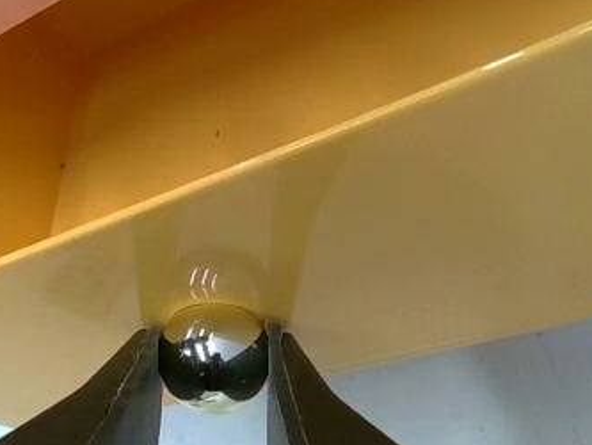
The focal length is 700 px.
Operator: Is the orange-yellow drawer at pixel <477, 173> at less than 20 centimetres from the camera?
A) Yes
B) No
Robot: A) Yes
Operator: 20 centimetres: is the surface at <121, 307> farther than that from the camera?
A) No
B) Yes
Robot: A) No
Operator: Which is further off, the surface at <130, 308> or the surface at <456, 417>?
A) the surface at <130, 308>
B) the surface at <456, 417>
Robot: B) the surface at <456, 417>
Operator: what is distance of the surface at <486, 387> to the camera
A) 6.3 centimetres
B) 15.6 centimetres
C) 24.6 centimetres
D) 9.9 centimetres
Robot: C) 24.6 centimetres
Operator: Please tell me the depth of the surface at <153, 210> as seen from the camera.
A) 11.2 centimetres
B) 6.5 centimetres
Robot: A) 11.2 centimetres
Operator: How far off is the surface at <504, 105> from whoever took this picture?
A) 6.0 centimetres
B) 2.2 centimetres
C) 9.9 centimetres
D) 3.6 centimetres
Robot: C) 9.9 centimetres
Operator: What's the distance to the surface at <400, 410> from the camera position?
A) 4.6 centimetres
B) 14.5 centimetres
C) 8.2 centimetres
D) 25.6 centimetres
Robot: D) 25.6 centimetres
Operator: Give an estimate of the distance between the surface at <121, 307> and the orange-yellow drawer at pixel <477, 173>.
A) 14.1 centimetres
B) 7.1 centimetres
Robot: B) 7.1 centimetres
